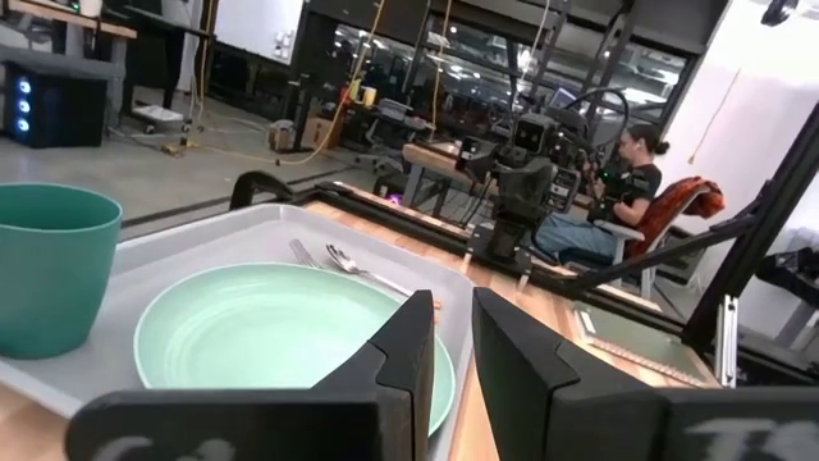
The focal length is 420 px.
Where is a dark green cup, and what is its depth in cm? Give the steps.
Position in the image: (60, 219)
Endpoints: (60, 186), (60, 354)
Span in pixels = 354 - 186 = 168 px
Physical span ≈ 11.8 cm
Distance from the camera = focal length * physical span / span in pixels = 420 * 11.8 / 168 = 29.5 cm
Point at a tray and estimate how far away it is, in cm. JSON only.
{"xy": [246, 236], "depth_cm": 56.0}
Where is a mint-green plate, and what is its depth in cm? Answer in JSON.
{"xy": [257, 325], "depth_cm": 38.2}
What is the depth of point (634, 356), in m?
0.588
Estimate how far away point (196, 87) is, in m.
4.102
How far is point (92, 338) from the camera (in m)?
0.312
